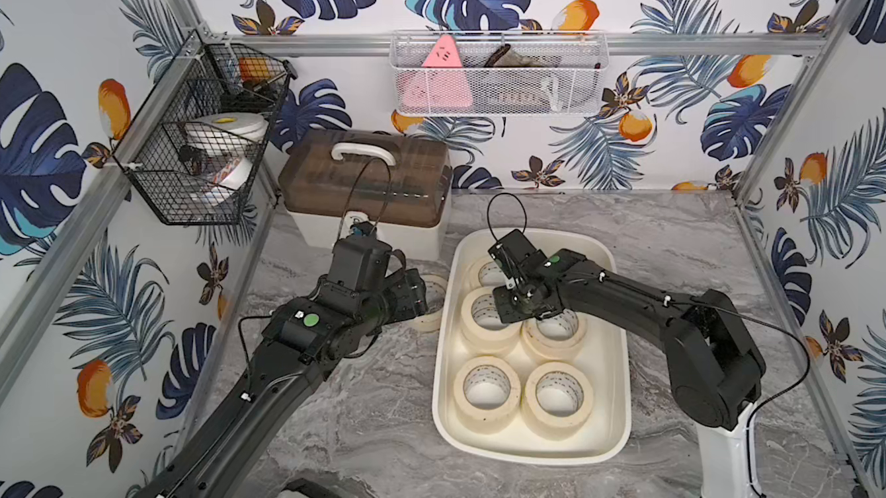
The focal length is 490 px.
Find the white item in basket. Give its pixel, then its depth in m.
(231, 141), 0.819 m
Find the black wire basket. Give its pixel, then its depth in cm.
(196, 157), 95.8 cm
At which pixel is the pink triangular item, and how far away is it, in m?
(442, 84), 0.886 m
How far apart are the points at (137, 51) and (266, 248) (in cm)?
47.1
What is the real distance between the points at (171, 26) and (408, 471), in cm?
89.1
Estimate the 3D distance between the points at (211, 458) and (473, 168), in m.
0.90
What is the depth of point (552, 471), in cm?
82.6
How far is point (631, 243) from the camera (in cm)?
113.9
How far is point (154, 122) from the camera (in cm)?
78.3
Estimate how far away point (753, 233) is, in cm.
121.6
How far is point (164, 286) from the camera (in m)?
0.87
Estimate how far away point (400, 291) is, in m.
0.68
